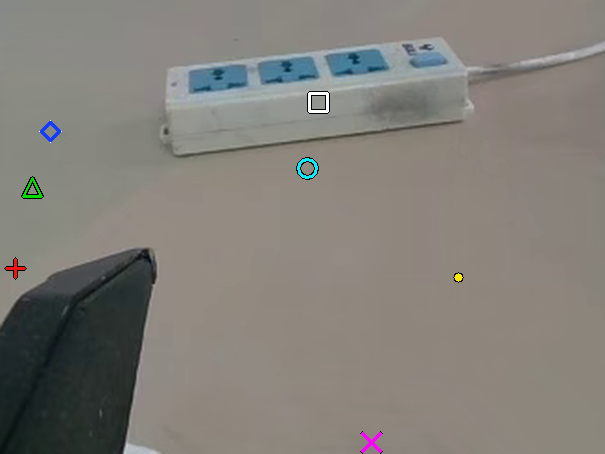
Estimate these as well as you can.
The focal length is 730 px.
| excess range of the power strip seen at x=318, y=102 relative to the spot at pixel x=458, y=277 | 8.7 cm |
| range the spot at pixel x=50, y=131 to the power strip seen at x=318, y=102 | 16.0 cm |
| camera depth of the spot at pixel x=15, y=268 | 32.6 cm |
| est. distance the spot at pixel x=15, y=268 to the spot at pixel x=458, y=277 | 19.4 cm |
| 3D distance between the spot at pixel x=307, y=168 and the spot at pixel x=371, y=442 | 17.5 cm |
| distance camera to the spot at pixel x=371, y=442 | 24.0 cm |
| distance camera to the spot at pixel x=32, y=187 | 38.0 cm |
